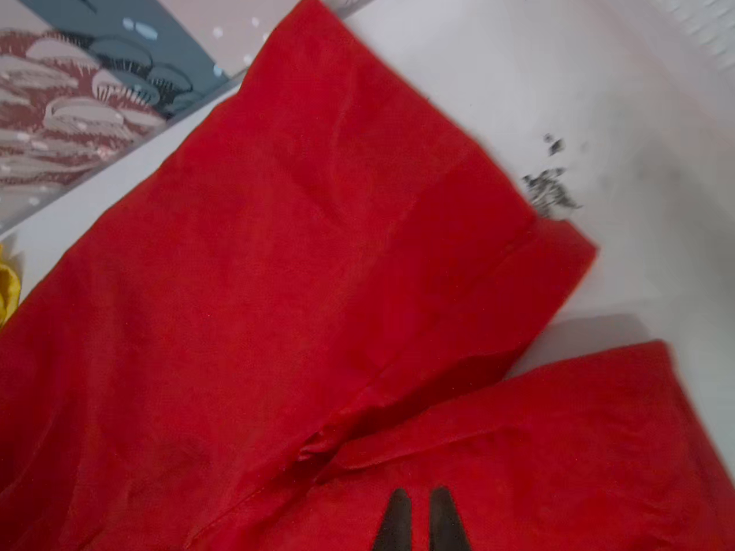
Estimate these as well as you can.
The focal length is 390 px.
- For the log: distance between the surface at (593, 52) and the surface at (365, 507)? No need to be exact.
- About 273 millimetres
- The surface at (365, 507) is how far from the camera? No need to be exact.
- About 186 millimetres
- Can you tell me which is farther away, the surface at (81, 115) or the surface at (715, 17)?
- The surface at (81, 115)
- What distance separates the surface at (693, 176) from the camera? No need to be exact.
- About 180 millimetres
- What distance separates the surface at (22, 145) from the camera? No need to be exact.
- About 458 millimetres
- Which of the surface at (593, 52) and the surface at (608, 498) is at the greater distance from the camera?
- The surface at (593, 52)
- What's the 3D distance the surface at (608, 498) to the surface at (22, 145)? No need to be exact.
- About 589 millimetres
